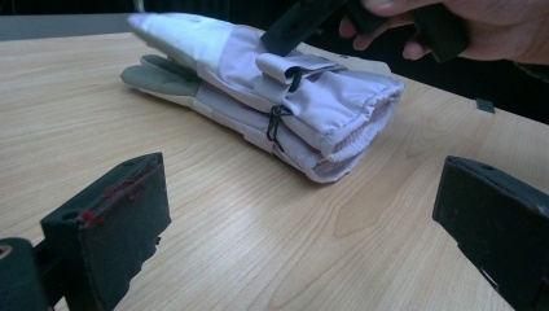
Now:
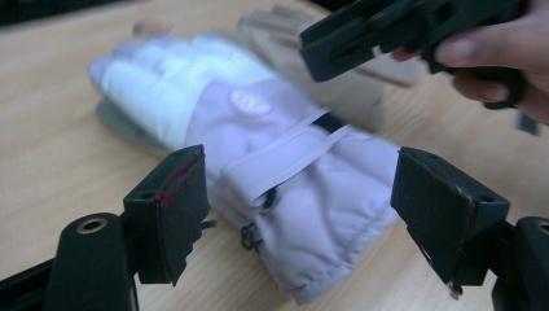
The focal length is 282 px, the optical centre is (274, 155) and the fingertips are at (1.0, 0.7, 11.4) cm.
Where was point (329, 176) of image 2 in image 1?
[339, 78]
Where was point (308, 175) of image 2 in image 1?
[322, 82]
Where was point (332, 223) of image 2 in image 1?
[347, 96]
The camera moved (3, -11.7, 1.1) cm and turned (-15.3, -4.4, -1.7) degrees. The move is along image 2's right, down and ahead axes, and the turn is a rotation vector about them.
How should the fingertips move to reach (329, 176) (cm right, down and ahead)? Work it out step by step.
In image 1: (339, 78)
Lens distortion: small
Without the rotation = (339, 78) rotated by (15.3, 4.4, 1.7) degrees = (376, -12)
Disparity in y = -12 - 176 = -188 px
Pixels from centre = -12 - 155 = -167 px
Depth = (focal length * move down - pixels from centre * move ahead) / disparity = (282 * (-11.7) - (-167) * 1.1) / (-188) = (-3299.4 - (-183.7)) / (-188) = -3115.7 / (-188) = 16.6 cm
Right of the camera = (x - centre x) * depth / focal length = (329 - 274) * 16.6 / 282 = 3.2 cm
Down from the camera = (y - centre y) * depth / focal length = (176 - 155) * 16.6 / 282 = 1.2 cm
From the fingertips = (right, down, depth) - fingertips = (3.2, 1.2, 16.6) - (1.0, 0.7, 11.4) = (2.2, 0.5, 5.2) cm
If I closed now, would that point be between the fingertips? no
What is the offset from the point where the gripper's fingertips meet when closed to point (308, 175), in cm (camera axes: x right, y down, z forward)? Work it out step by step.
In image 1: (322, 82)
Lens distortion: small
Without the rotation = (322, 82) rotated by (15.3, 4.4, 1.7) degrees = (355, -7)
Disparity in y = -7 - 175 = -182 px
Pixels from centre = -7 - 155 = -162 px
Depth = (focal length * move down - pixels from centre * move ahead) / disparity = (282 * (-11.7) - (-162) * 1.1) / (-182) = (-3299.4 - (-178.2)) / (-182) = -3121.2 / (-182) = 17.1 cm
Right of the camera = (x - centre x) * depth / focal length = (308 - 274) * 17.1 / 282 = 2.1 cm
Down from the camera = (y - centre y) * depth / focal length = (175 - 155) * 17.1 / 282 = 1.2 cm
From the fingertips = (right, down, depth) - fingertips = (2.1, 1.2, 17.1) - (1.0, 0.7, 11.4) = (1.1, 0.5, 5.7) cm
If I closed now, would that point be between the fingertips? no
